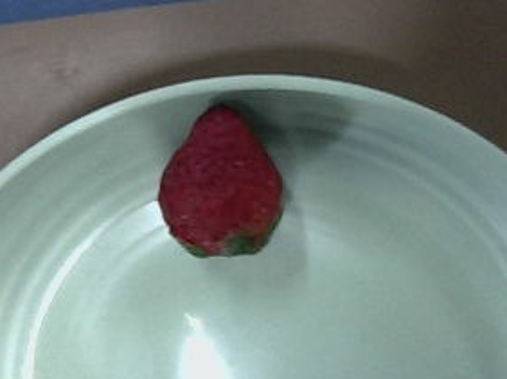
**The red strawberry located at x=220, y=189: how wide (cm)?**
3 centimetres

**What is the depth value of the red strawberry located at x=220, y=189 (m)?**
0.20 metres

